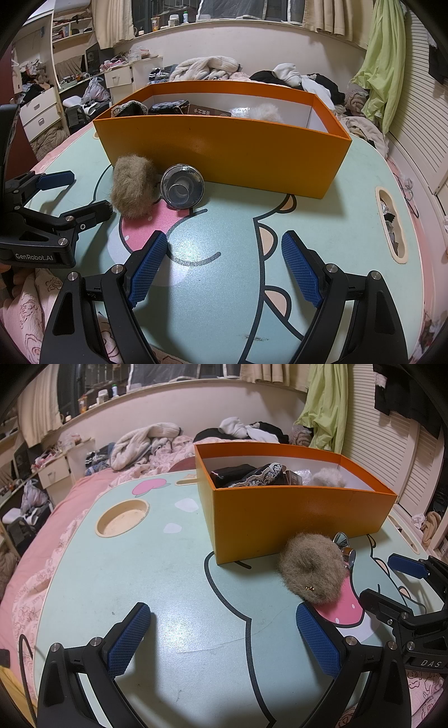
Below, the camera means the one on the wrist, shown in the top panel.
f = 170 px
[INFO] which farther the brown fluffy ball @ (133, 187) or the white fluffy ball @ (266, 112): The white fluffy ball.
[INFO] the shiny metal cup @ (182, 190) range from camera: 5 inches.
